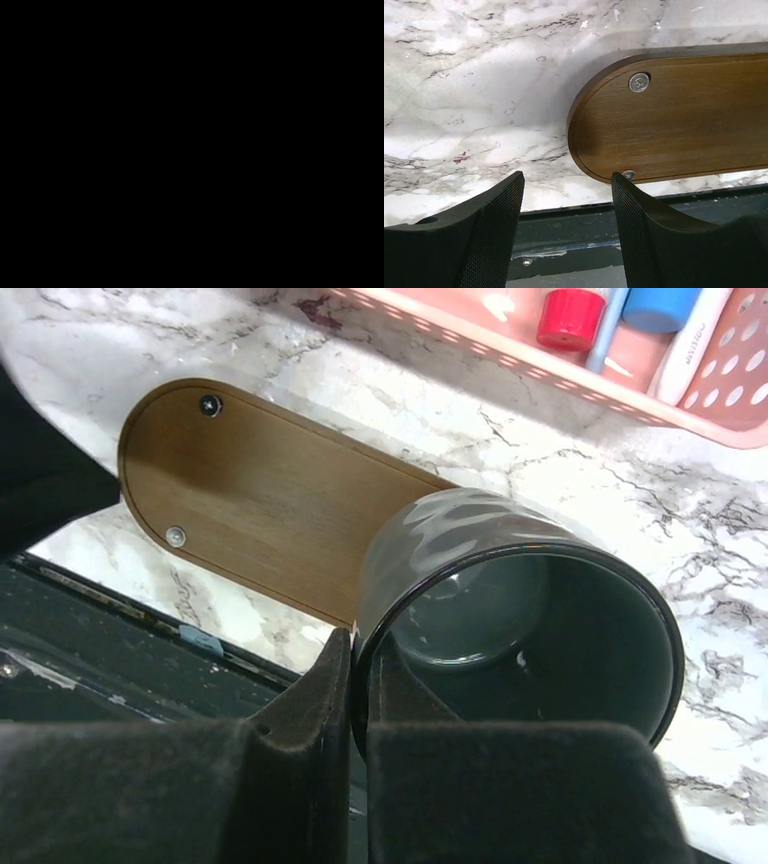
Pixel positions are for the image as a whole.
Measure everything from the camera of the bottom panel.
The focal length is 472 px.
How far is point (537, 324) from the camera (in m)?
0.242
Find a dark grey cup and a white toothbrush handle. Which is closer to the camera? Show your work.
Dark grey cup: at (516, 614), depth ≈ 19.9 cm
White toothbrush handle: at (702, 342), depth ≈ 22.2 cm
Compare the depths: 19.9 < 22.2
Closer: dark grey cup
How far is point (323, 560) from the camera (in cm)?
26.4
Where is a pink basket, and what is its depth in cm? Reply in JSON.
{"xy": [515, 348], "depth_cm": 17.5}
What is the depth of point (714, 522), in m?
0.263
